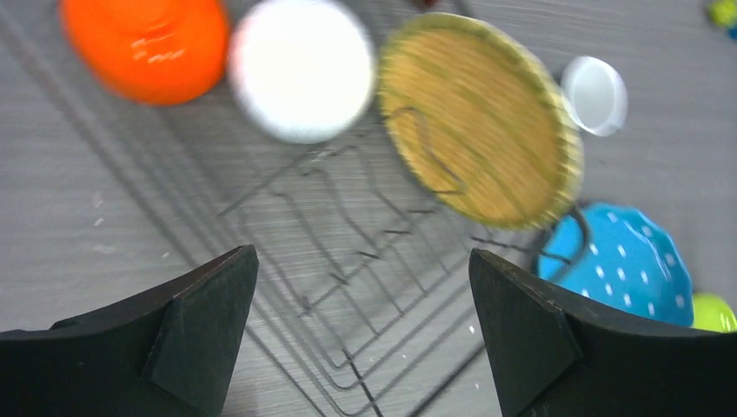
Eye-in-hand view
In 3D, how far are the fingertips from the yellow woven-pattern plate near (497,151)? In mm, please. A rough figure will do. Use a full sentence.
The distance from the fingertips to the yellow woven-pattern plate near (497,151) is 176 mm.
Tell the distance of the fingers tips to the blue white-dotted plate near (630,274). In mm, please. A rough figure will do. Use a full sentence.
The gap between the jaw tips and the blue white-dotted plate near (630,274) is about 426 mm.
Of the orange bowl near (149,43) and the white bowl near (592,84), which do my fingertips lie closer to? Use a full sentence.
Of the two candidates, the orange bowl near (149,43) and the white bowl near (592,84), the one nearest the TCP is the orange bowl.
